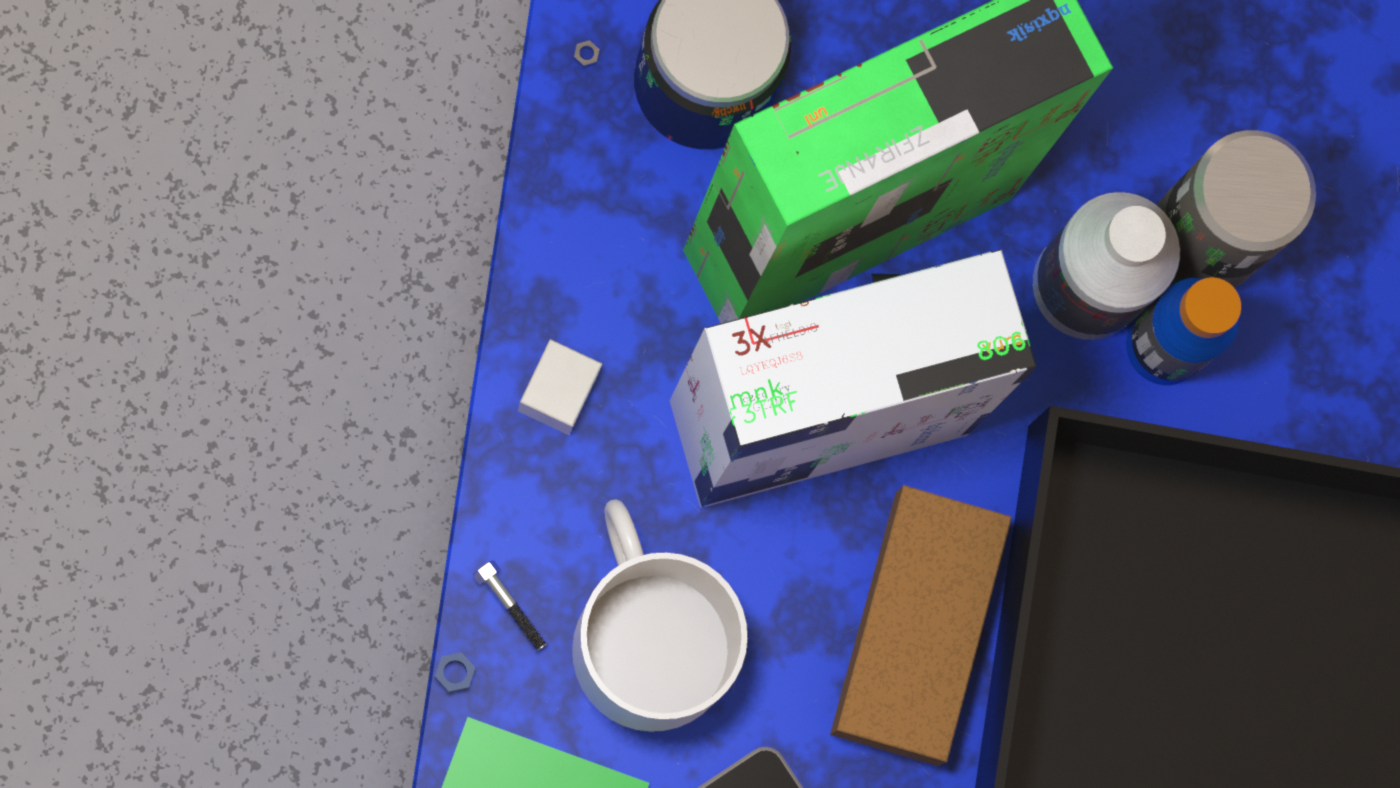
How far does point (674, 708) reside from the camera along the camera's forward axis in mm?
1951

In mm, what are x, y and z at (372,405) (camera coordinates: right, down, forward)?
(-236, 8, 2596)

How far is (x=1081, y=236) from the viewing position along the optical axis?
191.7cm

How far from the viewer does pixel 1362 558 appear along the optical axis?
6.567 feet

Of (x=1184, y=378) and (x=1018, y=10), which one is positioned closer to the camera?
(x=1018, y=10)

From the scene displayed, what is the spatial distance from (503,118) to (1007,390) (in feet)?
2.86

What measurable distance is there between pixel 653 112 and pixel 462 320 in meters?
0.66

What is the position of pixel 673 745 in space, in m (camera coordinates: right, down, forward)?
(-0.014, 0.190, 1.951)

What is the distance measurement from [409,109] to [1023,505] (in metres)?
0.82

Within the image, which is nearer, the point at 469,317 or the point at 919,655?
the point at 919,655

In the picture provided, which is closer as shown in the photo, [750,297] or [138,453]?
[750,297]

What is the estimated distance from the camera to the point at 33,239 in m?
2.60

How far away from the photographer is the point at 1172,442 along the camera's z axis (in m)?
1.95

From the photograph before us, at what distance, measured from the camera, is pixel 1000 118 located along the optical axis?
173.3cm

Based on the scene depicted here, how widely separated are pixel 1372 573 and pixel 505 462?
0.48 m

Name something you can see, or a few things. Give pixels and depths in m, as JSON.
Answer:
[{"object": "box", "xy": [890, 153], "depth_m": 1.725}, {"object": "bottle", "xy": [1106, 266], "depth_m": 1.907}]

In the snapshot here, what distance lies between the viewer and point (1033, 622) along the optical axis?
1978 mm

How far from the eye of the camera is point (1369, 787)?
197.9cm
